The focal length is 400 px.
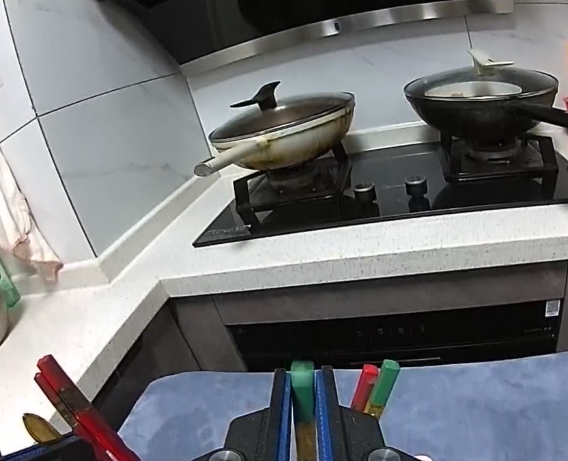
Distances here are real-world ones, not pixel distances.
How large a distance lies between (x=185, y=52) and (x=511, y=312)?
0.99 metres

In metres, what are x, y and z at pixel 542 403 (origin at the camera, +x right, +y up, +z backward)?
(0.257, -0.164, -0.313)

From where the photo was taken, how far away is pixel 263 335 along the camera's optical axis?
2.344 feet

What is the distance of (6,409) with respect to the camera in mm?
454

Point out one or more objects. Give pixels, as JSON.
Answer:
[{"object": "green chopstick", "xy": [305, 458]}]

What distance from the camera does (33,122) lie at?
62.7 centimetres

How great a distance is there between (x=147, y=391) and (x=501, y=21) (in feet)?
3.67

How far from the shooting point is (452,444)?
1.029 ft

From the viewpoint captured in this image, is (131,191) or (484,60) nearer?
(484,60)

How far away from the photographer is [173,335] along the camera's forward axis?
0.72m

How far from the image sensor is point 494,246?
508 mm

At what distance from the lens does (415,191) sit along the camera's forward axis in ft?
2.18

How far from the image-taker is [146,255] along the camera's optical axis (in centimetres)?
81.4

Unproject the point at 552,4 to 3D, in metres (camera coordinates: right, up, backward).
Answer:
(0.675, 0.622, -0.760)

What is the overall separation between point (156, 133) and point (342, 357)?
2.292ft

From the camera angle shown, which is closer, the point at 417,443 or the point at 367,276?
the point at 417,443

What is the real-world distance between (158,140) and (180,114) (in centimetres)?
15.1

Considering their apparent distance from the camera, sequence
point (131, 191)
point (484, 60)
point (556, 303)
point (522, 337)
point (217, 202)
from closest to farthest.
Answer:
point (556, 303) < point (522, 337) < point (484, 60) < point (131, 191) < point (217, 202)
